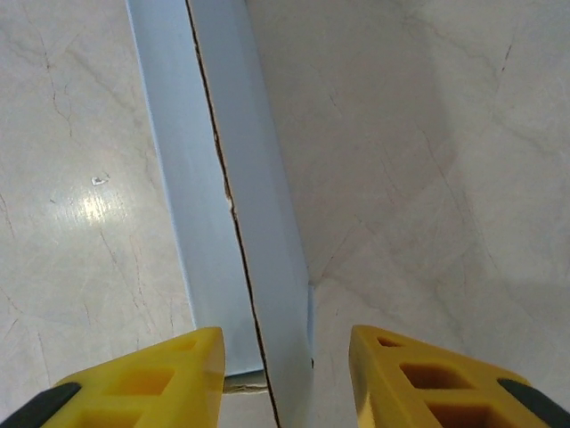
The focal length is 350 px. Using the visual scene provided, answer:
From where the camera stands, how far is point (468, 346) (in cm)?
21.8

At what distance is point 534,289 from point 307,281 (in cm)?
14.2

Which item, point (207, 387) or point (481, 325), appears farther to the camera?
point (481, 325)

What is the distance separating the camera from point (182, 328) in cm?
23.1

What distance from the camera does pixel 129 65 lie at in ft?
0.781

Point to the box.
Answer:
[241,251]

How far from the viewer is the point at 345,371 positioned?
0.732ft

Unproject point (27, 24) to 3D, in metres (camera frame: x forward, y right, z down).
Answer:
(0.244, -0.178, -0.134)

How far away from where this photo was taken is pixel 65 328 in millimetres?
237

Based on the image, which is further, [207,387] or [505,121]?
[505,121]

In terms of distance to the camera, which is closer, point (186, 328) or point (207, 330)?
point (207, 330)

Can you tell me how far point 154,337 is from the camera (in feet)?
0.763

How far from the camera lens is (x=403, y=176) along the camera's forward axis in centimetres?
22.4

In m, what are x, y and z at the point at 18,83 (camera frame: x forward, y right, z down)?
(0.243, -0.185, -0.093)

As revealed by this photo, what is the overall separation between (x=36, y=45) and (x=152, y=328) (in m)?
0.213

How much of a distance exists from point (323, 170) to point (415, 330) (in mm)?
117

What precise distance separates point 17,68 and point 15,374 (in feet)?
0.699

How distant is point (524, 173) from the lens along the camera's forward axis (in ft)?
0.717
